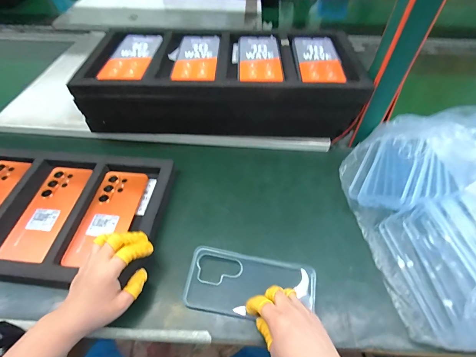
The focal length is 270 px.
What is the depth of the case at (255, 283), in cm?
37.2
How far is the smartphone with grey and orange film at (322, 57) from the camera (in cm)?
50.2
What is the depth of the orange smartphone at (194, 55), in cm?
50.7
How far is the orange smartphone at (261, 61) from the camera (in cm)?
50.5
